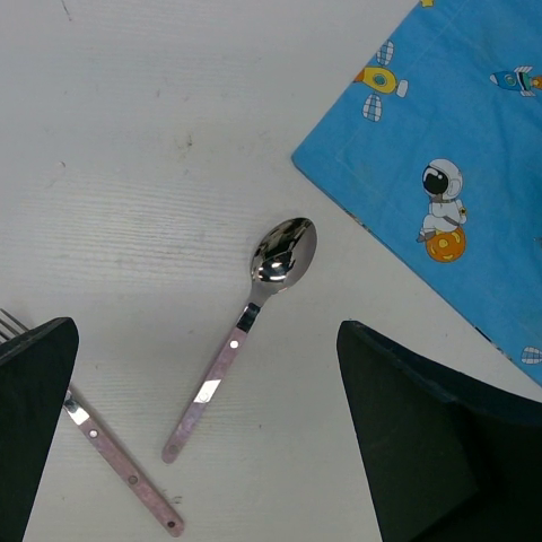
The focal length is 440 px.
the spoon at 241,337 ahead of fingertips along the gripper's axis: 99 mm.
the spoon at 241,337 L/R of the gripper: Right.
